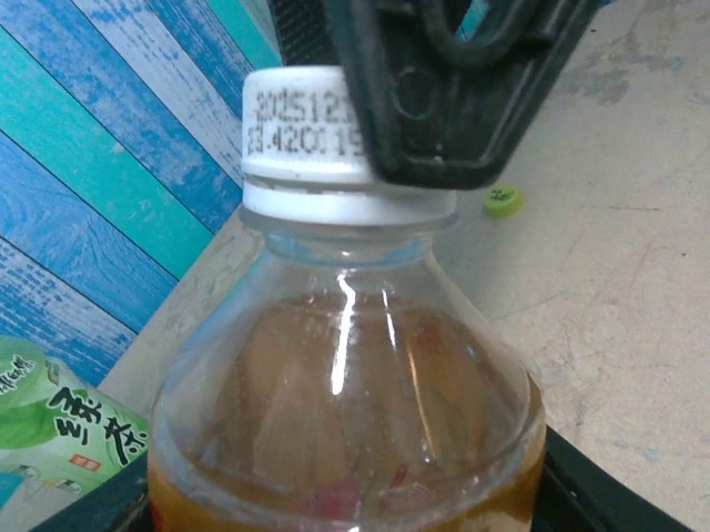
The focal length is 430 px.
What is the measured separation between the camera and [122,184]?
1.957 ft

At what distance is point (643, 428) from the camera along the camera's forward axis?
0.204 metres

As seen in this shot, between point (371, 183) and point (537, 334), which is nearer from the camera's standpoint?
point (371, 183)

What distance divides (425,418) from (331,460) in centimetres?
1.5

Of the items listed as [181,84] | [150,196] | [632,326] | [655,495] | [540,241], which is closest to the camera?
[655,495]

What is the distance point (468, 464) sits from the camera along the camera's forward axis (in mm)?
64

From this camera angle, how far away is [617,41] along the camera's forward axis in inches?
17.54

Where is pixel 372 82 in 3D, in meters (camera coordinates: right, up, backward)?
(0.002, 0.023, -0.054)

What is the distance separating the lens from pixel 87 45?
57.2 centimetres

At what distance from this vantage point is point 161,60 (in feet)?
2.123

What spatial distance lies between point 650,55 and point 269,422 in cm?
49.3

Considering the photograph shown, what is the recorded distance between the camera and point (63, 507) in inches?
16.04

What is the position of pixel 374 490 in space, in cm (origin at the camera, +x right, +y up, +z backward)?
(0.2, -3.1, -6.0)

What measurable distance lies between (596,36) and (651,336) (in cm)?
40.0

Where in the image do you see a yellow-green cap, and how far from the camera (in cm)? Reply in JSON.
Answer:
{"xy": [501, 200], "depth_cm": 35.6}

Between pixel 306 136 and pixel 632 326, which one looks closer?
pixel 306 136

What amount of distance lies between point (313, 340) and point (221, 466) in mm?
22

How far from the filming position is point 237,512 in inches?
2.32
